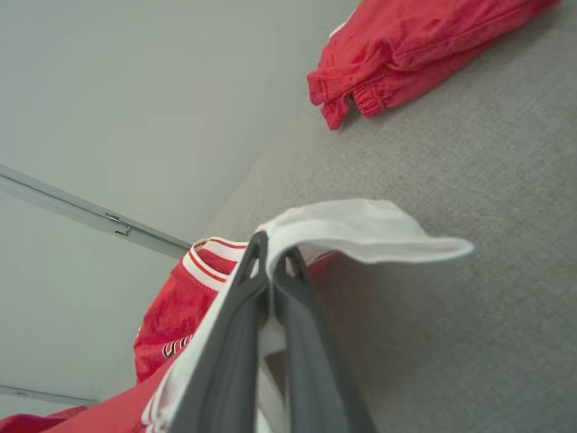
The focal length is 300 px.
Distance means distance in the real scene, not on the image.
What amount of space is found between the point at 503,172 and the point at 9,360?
1246 millimetres

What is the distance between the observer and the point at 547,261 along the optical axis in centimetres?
13.4

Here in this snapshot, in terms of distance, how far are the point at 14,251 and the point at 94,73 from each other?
47.9cm

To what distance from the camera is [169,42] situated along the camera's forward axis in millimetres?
542

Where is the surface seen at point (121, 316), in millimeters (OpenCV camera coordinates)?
(-503, 303, 855)

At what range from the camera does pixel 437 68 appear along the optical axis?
0.20 m

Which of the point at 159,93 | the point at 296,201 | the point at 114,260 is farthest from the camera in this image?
the point at 114,260

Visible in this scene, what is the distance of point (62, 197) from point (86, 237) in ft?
0.39

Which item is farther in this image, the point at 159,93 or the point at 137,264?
the point at 137,264

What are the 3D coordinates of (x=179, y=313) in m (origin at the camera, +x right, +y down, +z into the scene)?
(-0.104, 0.093, 0.277)

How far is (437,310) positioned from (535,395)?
0.155ft

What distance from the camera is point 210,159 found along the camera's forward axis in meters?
0.69

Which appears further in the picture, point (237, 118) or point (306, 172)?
point (237, 118)

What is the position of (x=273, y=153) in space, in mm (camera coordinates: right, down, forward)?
(-18, -77, 358)

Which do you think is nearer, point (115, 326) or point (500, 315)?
point (500, 315)

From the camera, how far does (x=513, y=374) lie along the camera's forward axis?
0.13 metres

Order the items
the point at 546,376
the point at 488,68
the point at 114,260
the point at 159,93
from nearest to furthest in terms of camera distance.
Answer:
the point at 546,376 → the point at 488,68 → the point at 159,93 → the point at 114,260

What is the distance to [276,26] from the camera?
1.889 feet

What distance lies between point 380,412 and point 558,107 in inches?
6.92

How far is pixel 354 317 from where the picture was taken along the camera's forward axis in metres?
0.18

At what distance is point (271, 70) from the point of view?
24.34 inches

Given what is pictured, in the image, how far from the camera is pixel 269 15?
1.845 feet

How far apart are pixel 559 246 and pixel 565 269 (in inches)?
0.40
